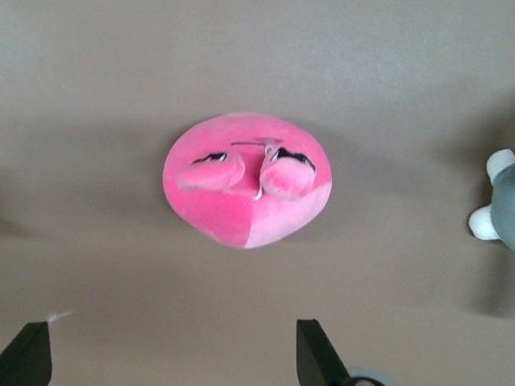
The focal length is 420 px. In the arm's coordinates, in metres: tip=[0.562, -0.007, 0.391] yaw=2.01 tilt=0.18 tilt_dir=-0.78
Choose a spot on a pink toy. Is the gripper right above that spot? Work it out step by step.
Pink toy: at (246, 174)
Going straight down, the gripper lands at: (231, 193)
Gap right in the picture ≈ 0.014 m
Gap up in the picture ≈ 0.019 m
Picture right, in the arm's axes = (cos(yaw), sin(yaw)) = (cos(2.01), sin(2.01)) = (-0.425, 0.905)
Picture up, in the arm's axes = (-sin(yaw), cos(yaw)) = (-0.905, -0.425)
Move = gap right × picture right + gap up × picture up = 0.014 × (-0.425, 0.905) + 0.019 × (-0.905, -0.425) = (-0.023, 0.005) m
Goal = tip + move = (0.562, -0.007) + (-0.023, 0.005) = (0.539, -0.002) m
Distance to move = √((-0.023)² + 0.005²) = 0.024 m
Lined up (within 0.02 m)? 0.024 ≥ 0.02, so no
